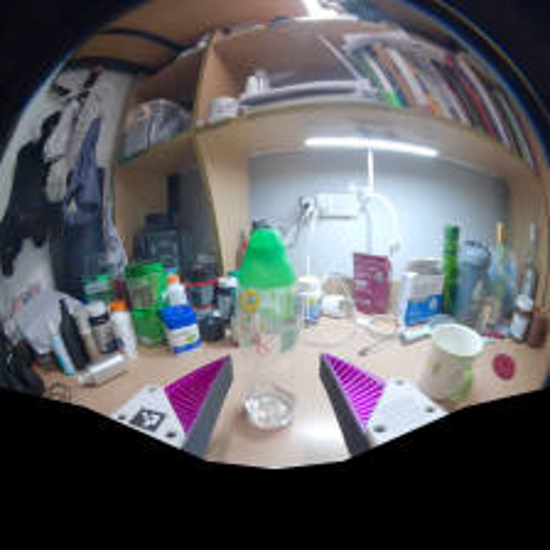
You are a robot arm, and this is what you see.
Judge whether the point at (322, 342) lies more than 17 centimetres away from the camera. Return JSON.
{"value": true}
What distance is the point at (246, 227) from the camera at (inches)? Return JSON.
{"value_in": 25.4}
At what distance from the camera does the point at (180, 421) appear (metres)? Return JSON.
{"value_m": 0.069}
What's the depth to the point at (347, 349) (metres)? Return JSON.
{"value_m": 0.382}
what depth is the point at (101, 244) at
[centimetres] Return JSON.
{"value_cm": 46.3}
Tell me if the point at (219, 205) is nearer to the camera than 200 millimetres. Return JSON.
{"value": false}
